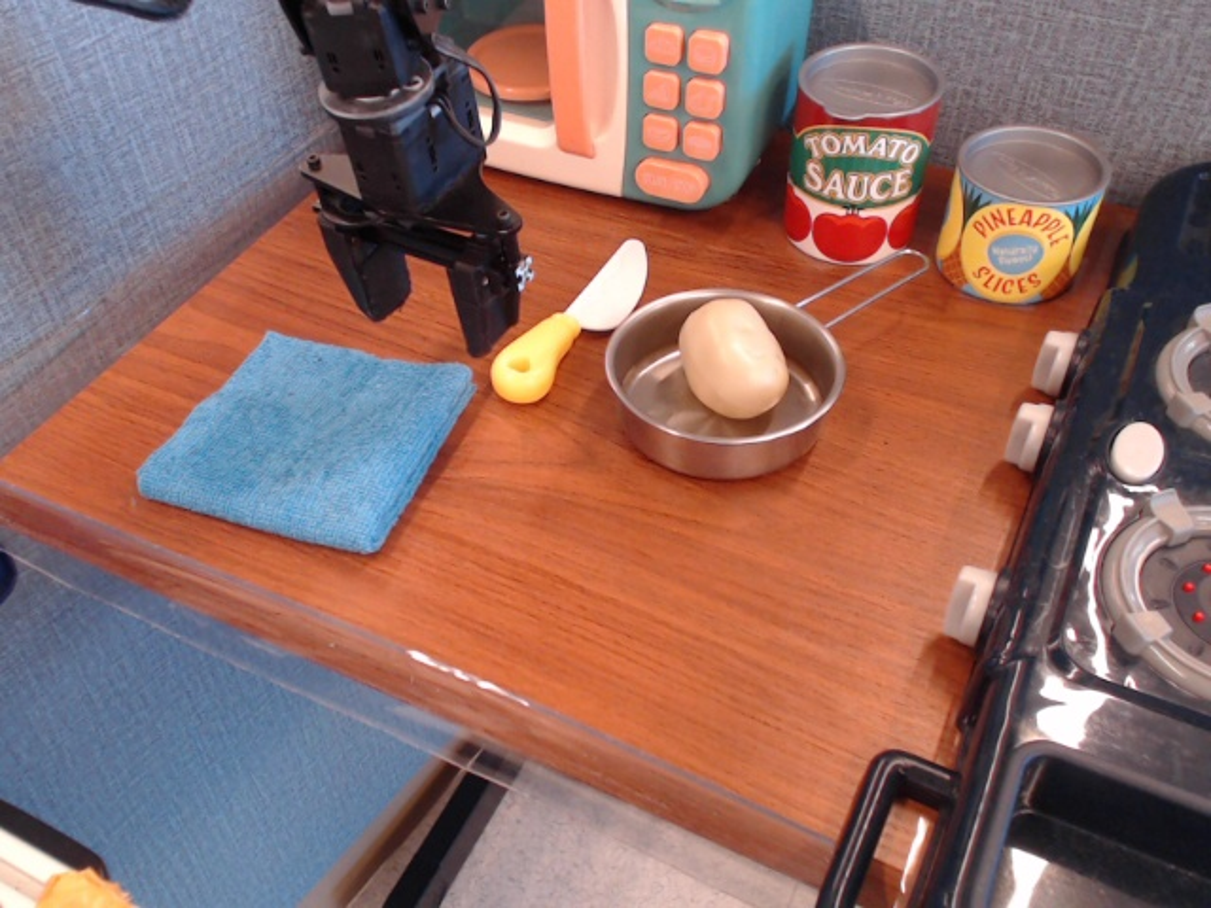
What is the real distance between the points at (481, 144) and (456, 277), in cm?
5.5
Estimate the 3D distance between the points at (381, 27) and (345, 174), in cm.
8.1
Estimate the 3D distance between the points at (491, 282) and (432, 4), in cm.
9.8
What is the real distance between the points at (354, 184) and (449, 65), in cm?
6.1
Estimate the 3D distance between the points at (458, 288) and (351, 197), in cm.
5.5
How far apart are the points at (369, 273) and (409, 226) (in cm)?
3.5
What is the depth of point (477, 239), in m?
0.423
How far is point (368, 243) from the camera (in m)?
0.464
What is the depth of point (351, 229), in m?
0.453
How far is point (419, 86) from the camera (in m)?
0.392
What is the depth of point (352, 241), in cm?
45.3
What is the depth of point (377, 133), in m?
0.400
